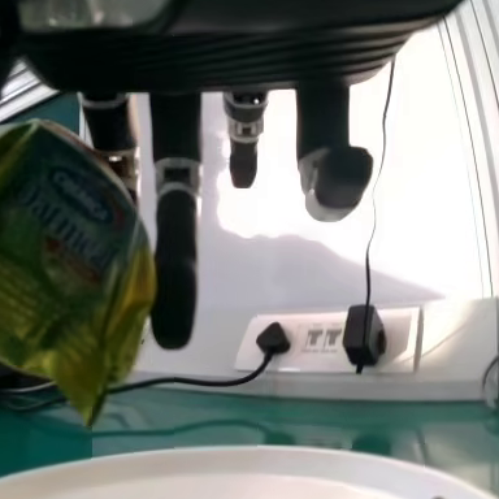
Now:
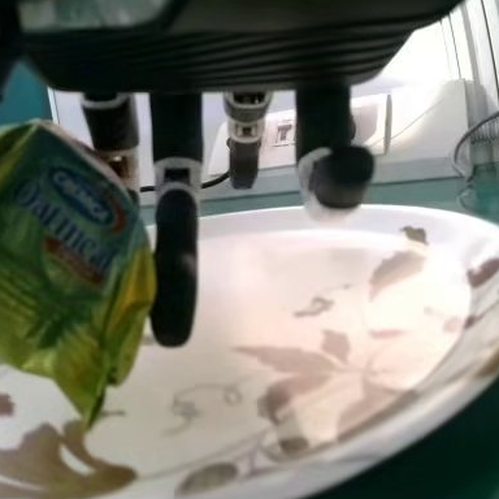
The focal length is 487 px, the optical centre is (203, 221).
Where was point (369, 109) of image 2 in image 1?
[401, 321]
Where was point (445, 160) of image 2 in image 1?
[473, 383]
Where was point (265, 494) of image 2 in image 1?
out of view
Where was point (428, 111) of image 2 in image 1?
[459, 329]
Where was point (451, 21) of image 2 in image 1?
[487, 236]
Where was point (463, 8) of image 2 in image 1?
out of view
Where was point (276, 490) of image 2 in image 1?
out of view
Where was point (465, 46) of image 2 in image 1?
out of view
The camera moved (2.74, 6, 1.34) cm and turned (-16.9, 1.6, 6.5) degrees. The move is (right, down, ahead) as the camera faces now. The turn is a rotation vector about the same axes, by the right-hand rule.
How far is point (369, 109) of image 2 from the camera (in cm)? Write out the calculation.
Same point in image 1: (401, 321)
Lens distortion: too large to triangulate
Depth ≈ 53.7 cm
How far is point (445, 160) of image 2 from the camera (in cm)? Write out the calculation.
Same point in image 1: (473, 383)
Lens distortion: too large to triangulate
Depth ≈ 45.6 cm
